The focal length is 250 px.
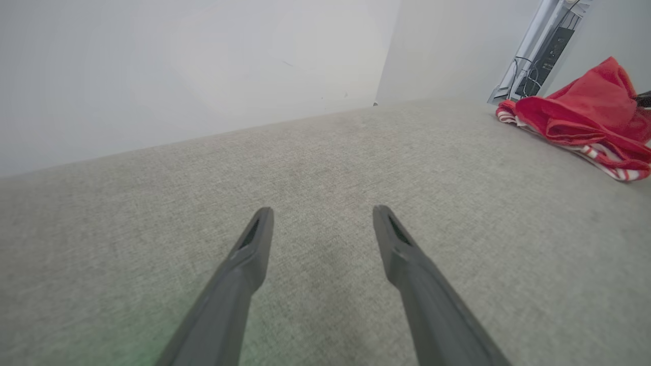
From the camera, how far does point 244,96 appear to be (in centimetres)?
36.6

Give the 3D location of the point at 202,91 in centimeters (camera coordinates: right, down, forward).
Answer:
(-15.7, -11.0, 32.6)

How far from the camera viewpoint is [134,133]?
0.30 m

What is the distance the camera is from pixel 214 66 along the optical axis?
32.0 centimetres

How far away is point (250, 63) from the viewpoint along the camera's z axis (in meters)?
0.35

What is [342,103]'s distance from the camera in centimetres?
49.2

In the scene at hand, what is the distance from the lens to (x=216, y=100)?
34.4cm

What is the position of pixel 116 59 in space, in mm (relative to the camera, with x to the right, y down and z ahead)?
(-216, -121, 252)

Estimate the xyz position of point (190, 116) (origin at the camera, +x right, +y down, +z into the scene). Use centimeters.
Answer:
(-17.6, -7.8, 33.3)

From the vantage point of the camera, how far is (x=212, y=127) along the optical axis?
0.36 metres

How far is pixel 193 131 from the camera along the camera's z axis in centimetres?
34.5

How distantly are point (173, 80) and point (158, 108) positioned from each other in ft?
0.13

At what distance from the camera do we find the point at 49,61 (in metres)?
0.22

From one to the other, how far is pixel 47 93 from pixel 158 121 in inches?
4.12

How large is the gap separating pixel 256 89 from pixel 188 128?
0.11m
